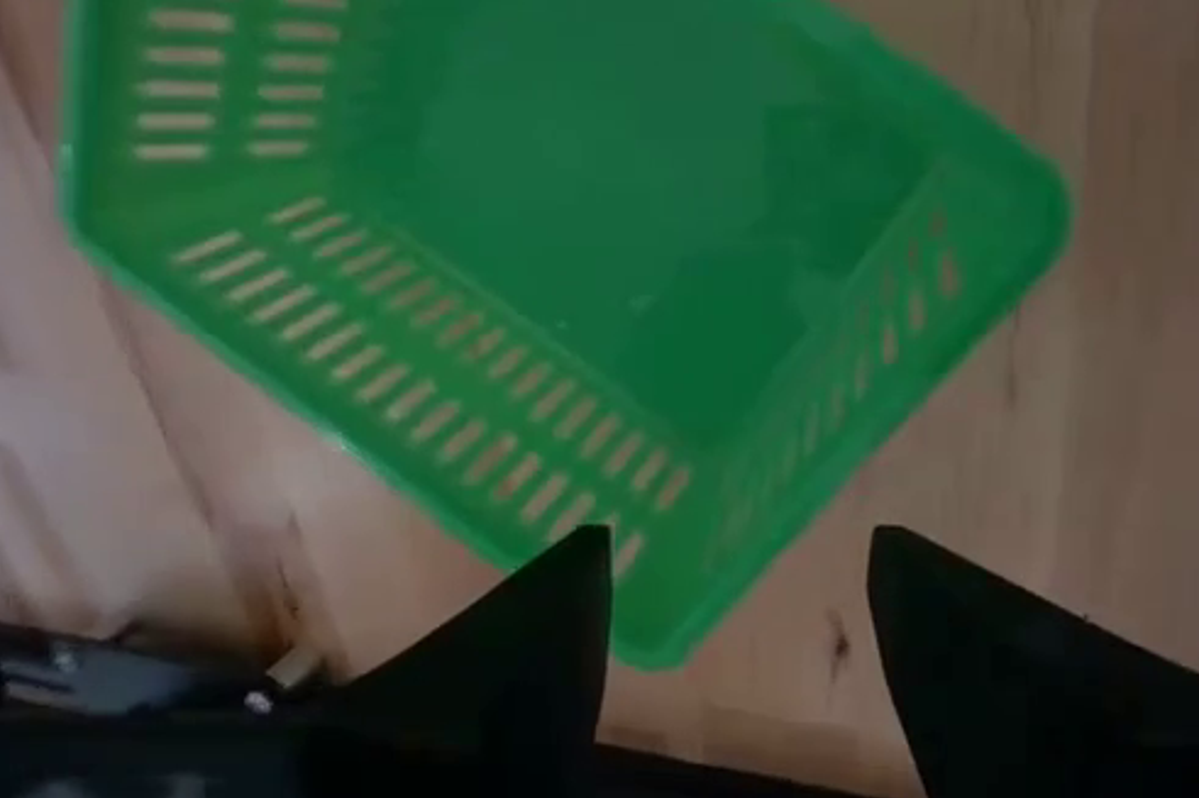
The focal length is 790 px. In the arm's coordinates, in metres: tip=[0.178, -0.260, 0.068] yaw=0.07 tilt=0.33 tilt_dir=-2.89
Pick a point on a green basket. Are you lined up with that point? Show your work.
Green basket: at (594, 230)
Spot straight below the gripper: (834, 391)
Gap right in the image ≈ -0.060 m
Gap up in the image ≈ 0.030 m
Image right, in the arm's axes = (cos(yaw), sin(yaw)) = (cos(0.07), sin(0.07)) = (0.998, 0.070)
Image up, in the arm's axes = (-sin(yaw), cos(yaw)) = (-0.070, 0.998)
Move = gap right × image right + gap up × image up = -0.060 × (0.998, 0.070) + 0.030 × (-0.070, 0.998) = (-0.062, 0.026) m
New position = tip + move = (0.178, -0.260) + (-0.062, 0.026) = (0.116, -0.234) m
Distance to move = √((-0.062)² + 0.026²) = 0.067 m
Lined up (within 0.02 m)? 0.067 ≥ 0.02, so no
